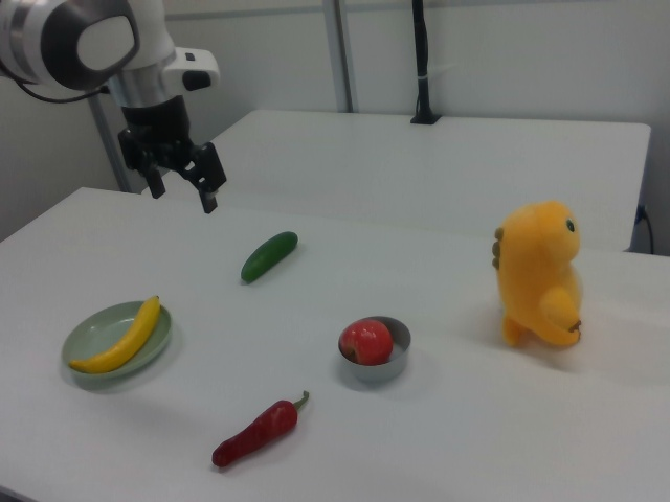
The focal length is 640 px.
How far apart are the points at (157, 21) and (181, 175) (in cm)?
19.6
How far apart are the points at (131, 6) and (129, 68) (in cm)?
6.9
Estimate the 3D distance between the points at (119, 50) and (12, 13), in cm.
10.3
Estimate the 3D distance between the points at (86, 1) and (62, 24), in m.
0.039
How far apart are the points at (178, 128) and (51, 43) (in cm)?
19.9
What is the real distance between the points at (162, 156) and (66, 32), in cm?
22.5
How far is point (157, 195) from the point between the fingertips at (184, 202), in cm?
4.4
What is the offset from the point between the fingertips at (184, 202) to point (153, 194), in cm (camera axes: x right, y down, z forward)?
-4.5, -1.2, 0.5
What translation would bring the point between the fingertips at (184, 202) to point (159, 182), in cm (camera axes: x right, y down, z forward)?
-3.7, -2.9, 0.8
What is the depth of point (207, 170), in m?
0.800
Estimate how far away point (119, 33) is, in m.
0.648
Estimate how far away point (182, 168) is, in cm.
81.5
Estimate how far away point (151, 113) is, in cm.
75.5
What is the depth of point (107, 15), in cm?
63.0
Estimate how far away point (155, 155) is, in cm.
82.3
